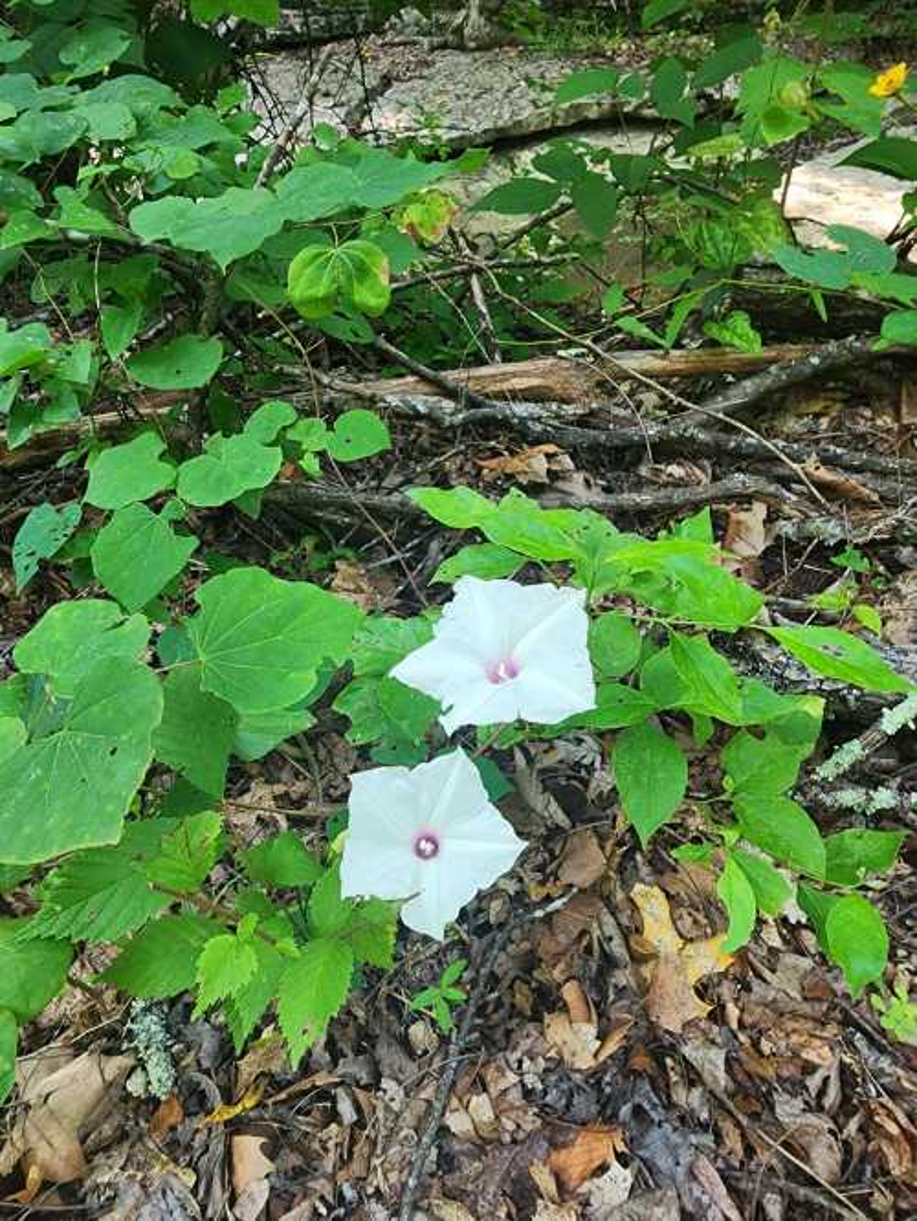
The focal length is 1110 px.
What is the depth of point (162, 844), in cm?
43.5
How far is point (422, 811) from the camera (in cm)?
39.4
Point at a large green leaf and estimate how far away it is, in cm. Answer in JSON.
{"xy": [266, 637], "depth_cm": 43.5}
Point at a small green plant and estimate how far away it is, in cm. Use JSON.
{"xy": [442, 996], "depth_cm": 50.2}
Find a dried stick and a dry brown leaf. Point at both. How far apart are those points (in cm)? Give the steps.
Dried stick: pixel (457, 1051), depth ≈ 49.9 cm
Dry brown leaf: pixel (673, 963), depth ≈ 52.5 cm
Gap across the image ≈ 10.7 cm
Depth gap = 52.5 - 49.9 = 2.6 cm
Distance = sqrt(gap across the image^2 + depth gap^2) = sqrt(10.7^2 + 2.6^2) = 11.0 cm
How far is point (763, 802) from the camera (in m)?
0.44
